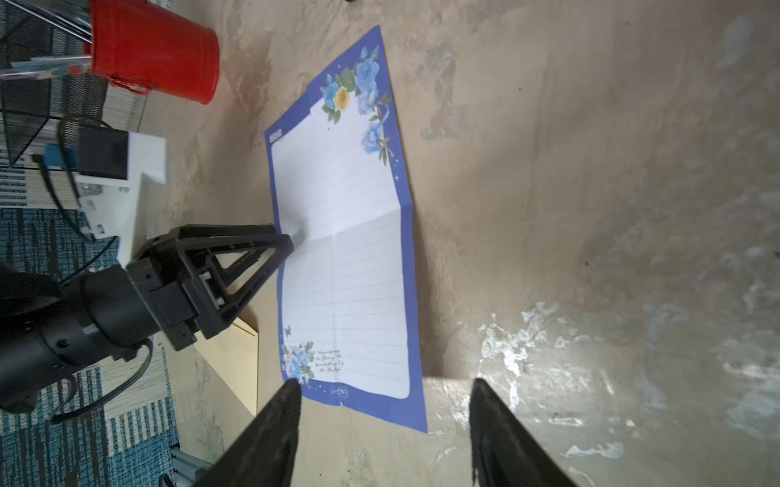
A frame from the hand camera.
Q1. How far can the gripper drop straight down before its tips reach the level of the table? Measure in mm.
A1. I'd estimate 90 millimeters.

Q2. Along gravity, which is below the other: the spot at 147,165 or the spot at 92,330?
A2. The spot at 147,165 is lower.

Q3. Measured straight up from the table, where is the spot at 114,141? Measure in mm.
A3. It's 128 millimeters up.

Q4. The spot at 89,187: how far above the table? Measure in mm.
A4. It's 140 millimeters up.

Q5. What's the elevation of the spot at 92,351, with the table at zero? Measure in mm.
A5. It's 145 millimeters up.

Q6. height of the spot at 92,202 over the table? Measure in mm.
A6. Its height is 139 millimeters.

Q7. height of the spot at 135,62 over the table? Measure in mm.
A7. Its height is 85 millimeters.

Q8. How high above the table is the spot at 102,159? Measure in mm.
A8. It's 135 millimeters up.

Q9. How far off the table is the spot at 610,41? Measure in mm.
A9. It's 0 millimeters up.

